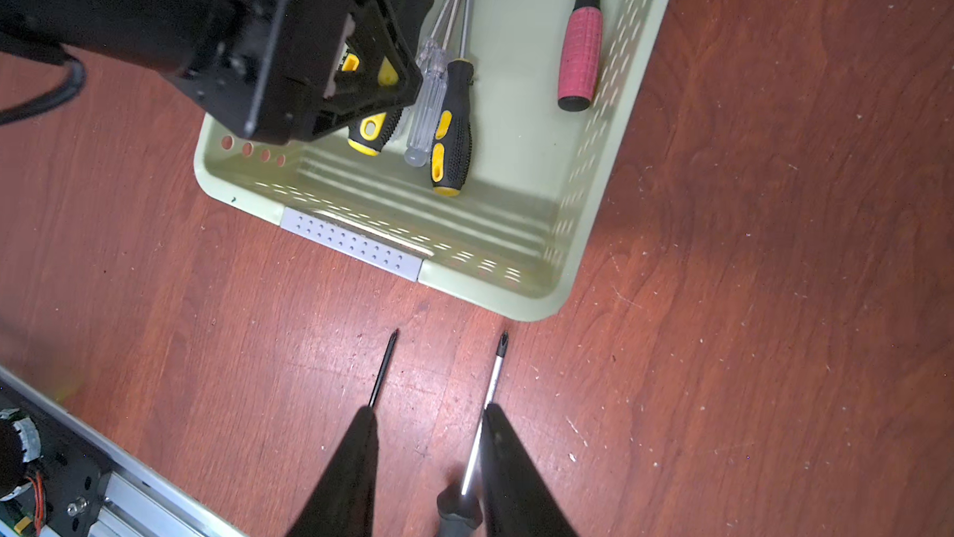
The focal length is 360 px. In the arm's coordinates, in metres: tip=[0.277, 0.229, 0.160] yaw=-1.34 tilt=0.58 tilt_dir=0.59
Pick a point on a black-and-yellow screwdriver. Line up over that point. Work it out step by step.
Black-and-yellow screwdriver: pixel (451, 148)
Where the gripper would land: (490, 322)
Gap right in the image ≈ -0.023 m
Gap up in the image ≈ 0.105 m
Image right, in the arm's axes = (cos(yaw), sin(yaw)) = (cos(-1.34), sin(-1.34)) = (0.229, -0.973)
Image up, in the arm's axes = (-sin(yaw), cos(yaw)) = (0.973, 0.229)
Move = gap right × image right + gap up × image up = -0.023 × (0.229, -0.973) + 0.105 × (0.973, 0.229) = (0.097, 0.046) m
New position = tip + move = (0.277, 0.229) + (0.097, 0.046) = (0.374, 0.275) m
Distance to move = √(0.097² + 0.046²) = 0.107 m
Already lined up (within 0.02 m)? 0.107 ≥ 0.02, so no
